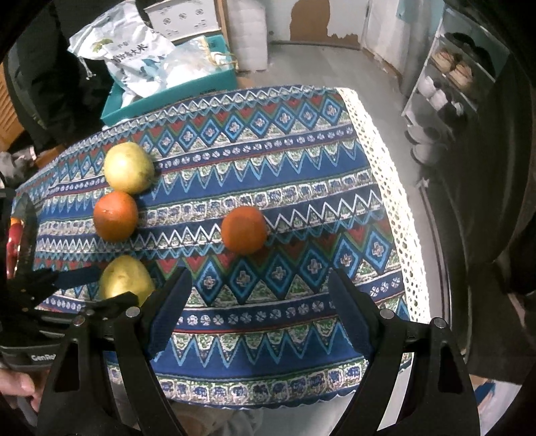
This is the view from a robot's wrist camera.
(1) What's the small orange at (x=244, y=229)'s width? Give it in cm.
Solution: Best guess: 4.5 centimeters.
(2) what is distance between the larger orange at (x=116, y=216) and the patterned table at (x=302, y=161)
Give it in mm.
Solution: The distance is about 234 millimeters.
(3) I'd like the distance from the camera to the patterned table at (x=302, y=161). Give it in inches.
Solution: Looks like 9.8 inches.
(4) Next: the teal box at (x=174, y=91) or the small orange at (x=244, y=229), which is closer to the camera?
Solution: The small orange is closer.
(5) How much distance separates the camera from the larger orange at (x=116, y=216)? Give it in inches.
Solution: Close to 7.7 inches.
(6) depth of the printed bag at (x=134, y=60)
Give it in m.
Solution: Estimated at 0.337 meters.
